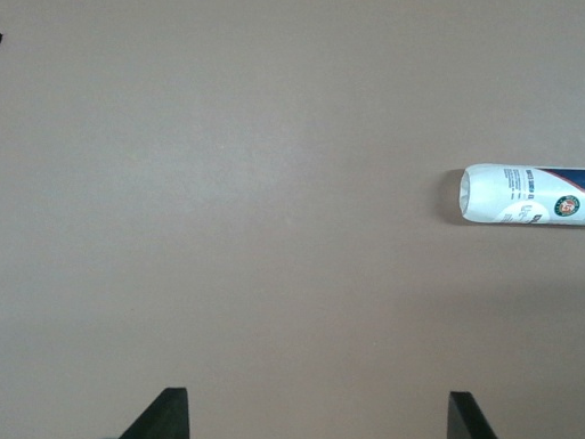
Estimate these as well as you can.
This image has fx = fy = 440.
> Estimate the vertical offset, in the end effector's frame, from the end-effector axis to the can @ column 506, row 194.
Up by 9.7 cm.
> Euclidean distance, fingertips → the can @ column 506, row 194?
44.7 cm.
